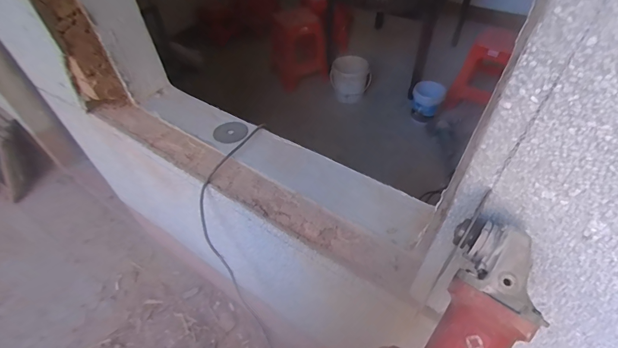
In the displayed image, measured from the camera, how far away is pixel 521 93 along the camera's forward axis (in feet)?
0.796

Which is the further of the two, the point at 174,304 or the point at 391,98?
the point at 391,98

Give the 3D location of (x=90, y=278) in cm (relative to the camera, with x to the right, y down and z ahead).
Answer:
(-111.5, 53.3, 169.4)

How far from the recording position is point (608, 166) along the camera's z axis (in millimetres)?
239

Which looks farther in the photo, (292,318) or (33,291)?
(33,291)

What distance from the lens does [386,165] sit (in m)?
2.602

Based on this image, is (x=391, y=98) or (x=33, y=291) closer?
(x=33, y=291)

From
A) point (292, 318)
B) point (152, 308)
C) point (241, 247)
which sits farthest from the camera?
point (152, 308)

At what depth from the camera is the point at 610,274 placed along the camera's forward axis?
11.56 inches

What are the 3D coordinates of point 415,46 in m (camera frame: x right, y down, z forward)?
(0.743, -0.884, 2.306)

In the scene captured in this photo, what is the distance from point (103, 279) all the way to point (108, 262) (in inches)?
3.68

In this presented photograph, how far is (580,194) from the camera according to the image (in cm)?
26.4

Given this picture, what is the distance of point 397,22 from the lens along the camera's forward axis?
2.225 meters

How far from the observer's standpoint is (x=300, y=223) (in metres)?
0.687

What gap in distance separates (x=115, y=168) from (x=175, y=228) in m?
0.300

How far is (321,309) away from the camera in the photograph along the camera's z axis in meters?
0.840

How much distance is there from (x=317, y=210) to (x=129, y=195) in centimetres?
95.1

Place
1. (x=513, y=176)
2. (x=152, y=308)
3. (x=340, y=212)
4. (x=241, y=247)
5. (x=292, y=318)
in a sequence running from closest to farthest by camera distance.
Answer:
(x=513, y=176), (x=340, y=212), (x=241, y=247), (x=292, y=318), (x=152, y=308)

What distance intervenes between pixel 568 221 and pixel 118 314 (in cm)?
178.5

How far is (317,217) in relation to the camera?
696 millimetres

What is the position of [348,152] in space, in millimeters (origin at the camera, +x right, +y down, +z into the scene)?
(315, -176, 2677)

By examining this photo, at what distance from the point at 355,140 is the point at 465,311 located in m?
2.405

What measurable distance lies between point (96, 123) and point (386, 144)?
2.005 meters
